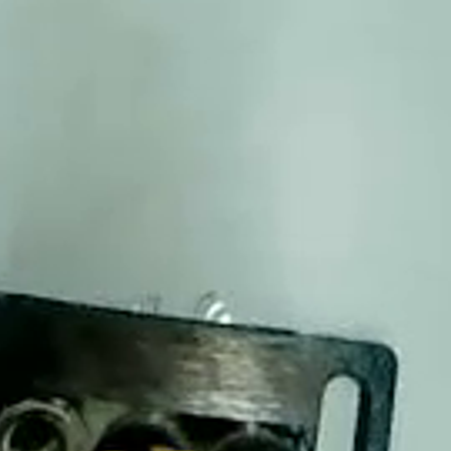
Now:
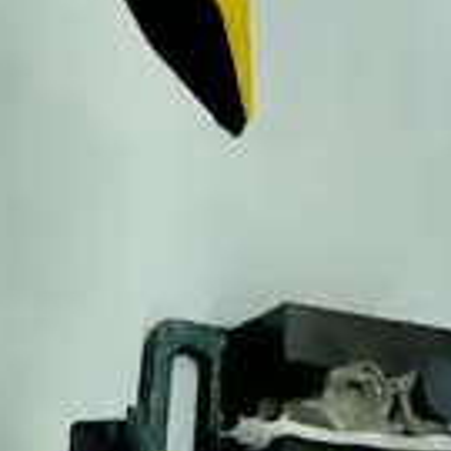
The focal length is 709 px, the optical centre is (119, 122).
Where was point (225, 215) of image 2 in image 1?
[37, 142]
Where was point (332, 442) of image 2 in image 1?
out of view
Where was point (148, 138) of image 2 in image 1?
out of view
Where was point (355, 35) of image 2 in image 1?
out of view
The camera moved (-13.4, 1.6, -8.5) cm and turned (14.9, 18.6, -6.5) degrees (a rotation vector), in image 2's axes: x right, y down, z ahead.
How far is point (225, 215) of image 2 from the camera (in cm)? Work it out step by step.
Match in image 1: (37, 142)
Lens distortion: small
Corrected for the turn = (37, 142) rotated by (-14.9, -18.6, 6.5) degrees = (-239, 320)
Disparity in x = -239 - 225 = -464 px
Pixels from centre = -239 - 119 = -358 px
Depth = (focal length · move right - pixels from centre · move ahead) / disparity = (709 · (-13.4) - (-358) · (-8.5)) / (-464) = (-9500.6 - 3043) / (-464) = -12543.6 / (-464) = 27.0 cm
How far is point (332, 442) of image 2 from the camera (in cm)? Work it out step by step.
Match in image 1: out of view, so can't triangulate
Estimated depth ≈ 18.1 cm
